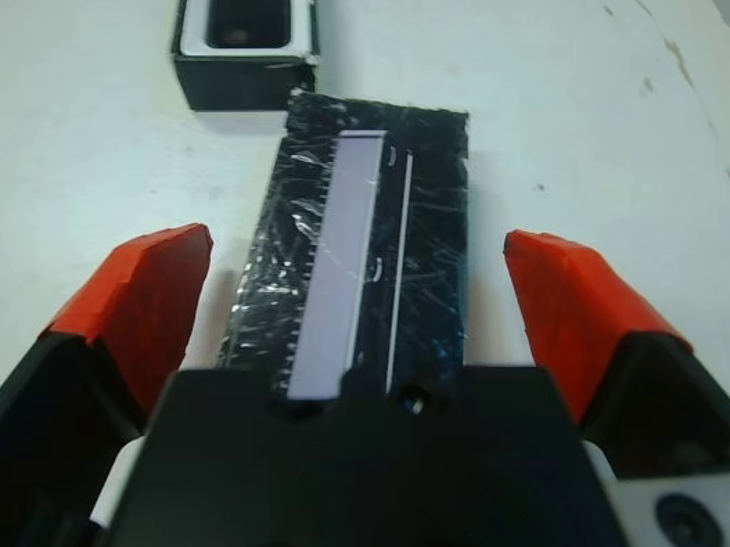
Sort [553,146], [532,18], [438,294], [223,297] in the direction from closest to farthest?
[438,294], [223,297], [553,146], [532,18]

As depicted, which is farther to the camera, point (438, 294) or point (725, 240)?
point (725, 240)

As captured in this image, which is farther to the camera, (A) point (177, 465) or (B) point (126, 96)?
(B) point (126, 96)

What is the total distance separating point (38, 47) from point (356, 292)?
0.611 ft

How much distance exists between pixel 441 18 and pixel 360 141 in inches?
4.27

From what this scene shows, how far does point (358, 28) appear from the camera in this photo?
18.3cm

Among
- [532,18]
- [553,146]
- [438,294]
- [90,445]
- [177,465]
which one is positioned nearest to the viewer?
[177,465]

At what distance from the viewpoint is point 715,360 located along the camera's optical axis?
0.402ft

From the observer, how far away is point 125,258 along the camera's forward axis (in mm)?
87

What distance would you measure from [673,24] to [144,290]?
9.65 inches

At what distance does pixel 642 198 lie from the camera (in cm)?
14.7

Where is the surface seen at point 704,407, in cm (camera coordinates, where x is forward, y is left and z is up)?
(6.1, -5.0, -2.0)

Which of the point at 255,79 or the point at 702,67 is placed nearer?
the point at 255,79

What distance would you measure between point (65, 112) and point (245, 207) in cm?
8.5

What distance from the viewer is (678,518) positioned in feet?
0.155

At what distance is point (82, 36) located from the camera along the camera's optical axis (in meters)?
0.177

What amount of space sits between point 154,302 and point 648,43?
0.731 feet

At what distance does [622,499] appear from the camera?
0.048 meters

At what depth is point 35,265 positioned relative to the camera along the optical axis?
130 millimetres

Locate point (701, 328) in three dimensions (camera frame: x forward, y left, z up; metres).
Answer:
(0.127, -0.102, -0.017)

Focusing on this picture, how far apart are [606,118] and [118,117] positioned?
187 mm

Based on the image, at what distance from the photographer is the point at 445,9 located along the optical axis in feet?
0.624

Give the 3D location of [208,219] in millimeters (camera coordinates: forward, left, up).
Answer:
(139, 52, 18)
